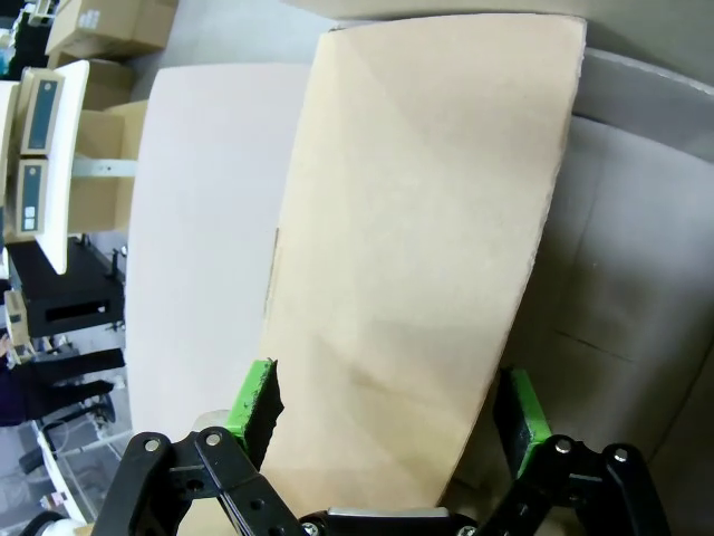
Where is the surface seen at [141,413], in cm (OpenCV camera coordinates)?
(-34.4, 22.1, 55.3)

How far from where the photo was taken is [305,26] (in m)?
1.324

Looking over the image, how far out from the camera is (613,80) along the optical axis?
0.128 metres

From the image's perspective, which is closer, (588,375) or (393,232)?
(393,232)

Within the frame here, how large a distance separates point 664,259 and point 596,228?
1.77 inches

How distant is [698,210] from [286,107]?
1.020ft

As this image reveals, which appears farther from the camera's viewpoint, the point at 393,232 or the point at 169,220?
the point at 169,220

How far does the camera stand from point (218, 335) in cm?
40.0

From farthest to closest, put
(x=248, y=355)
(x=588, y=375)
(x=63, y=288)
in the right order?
1. (x=63, y=288)
2. (x=248, y=355)
3. (x=588, y=375)

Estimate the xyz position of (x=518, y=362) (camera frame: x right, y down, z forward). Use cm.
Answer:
(9.9, 5.4, 23.2)

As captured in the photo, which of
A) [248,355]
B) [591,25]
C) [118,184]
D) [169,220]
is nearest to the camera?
[591,25]

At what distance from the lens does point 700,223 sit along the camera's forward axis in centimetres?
16.5

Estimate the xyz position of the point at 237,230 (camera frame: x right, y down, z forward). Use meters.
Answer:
(-0.113, -0.041, 0.365)

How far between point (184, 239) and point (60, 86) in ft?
3.167

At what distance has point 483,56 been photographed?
0.105 metres

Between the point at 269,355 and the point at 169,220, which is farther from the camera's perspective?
the point at 169,220

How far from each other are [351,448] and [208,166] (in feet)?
1.065

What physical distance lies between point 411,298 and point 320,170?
0.224ft

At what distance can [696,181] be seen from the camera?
162mm

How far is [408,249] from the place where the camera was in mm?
132

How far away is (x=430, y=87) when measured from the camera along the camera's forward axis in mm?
121

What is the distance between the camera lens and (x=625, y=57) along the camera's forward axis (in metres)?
0.103

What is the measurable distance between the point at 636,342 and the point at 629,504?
0.519 ft
